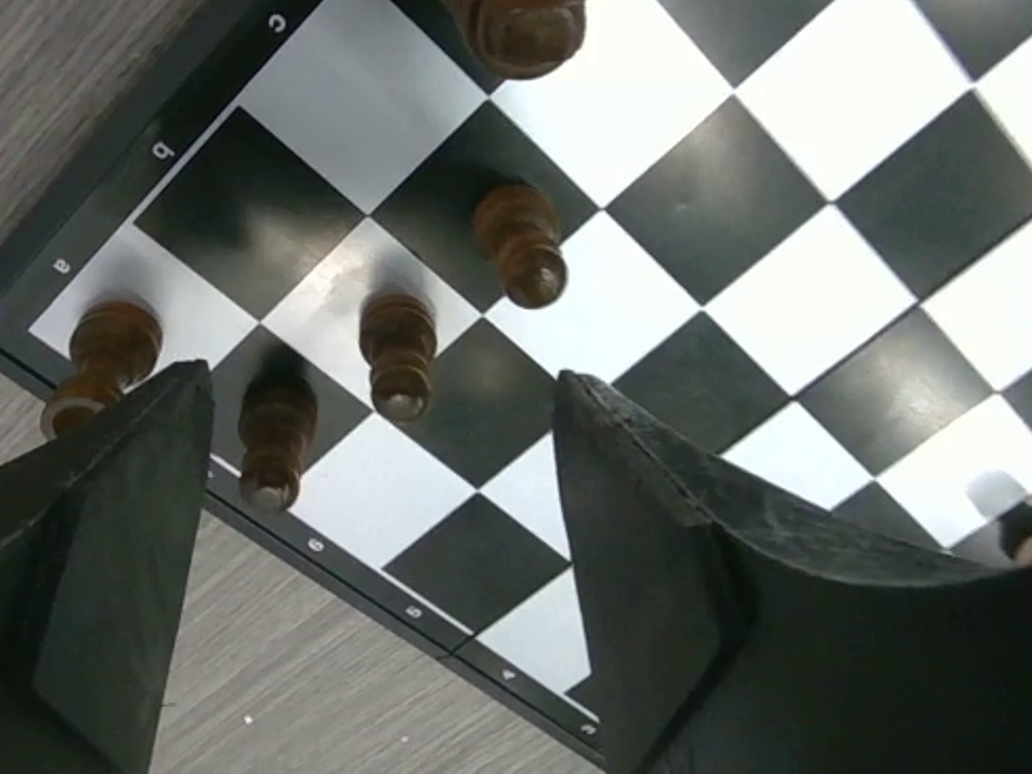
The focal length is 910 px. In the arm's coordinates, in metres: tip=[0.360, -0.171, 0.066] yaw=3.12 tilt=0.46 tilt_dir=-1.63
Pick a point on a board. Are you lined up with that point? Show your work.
Board: pixel (898, 144)
Spot straight below the gripper: (375, 298)
Error right in the picture ≈ 0.099 m
Error up in the picture ≈ 0.030 m
Picture right, in the arm's axes = (cos(yaw), sin(yaw)) = (cos(3.12), sin(3.12)) = (-1.000, 0.022)
Picture up, in the arm's axes = (-sin(yaw), cos(yaw)) = (-0.022, -1.000)
Move = error right × picture right + error up × picture up = 0.099 × (-1.000, 0.022) + 0.030 × (-0.022, -1.000) = (-0.100, -0.028) m
New position = tip + move = (0.360, -0.171) + (-0.100, -0.028) = (0.260, -0.199) m
Length of the move = √((-0.100)² + (-0.028)²) = 0.104 m
Lined up (within 0.02 m)? 0.104 ≥ 0.02, so no
